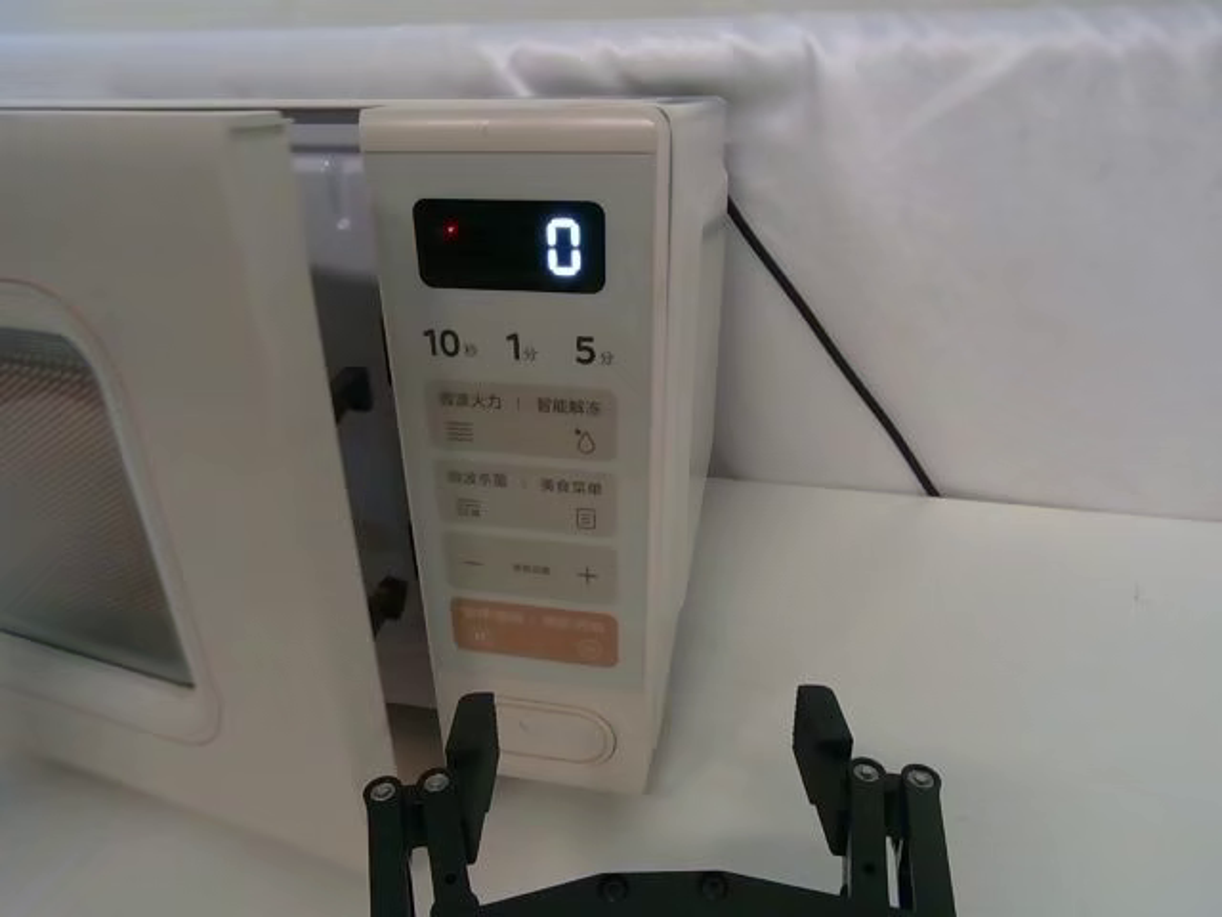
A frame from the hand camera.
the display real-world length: 52 mm.
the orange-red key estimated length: 58 mm.
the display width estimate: 23 mm.
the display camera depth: 200 mm.
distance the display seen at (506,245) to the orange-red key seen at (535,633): 130 mm.
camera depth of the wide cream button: 280 mm.
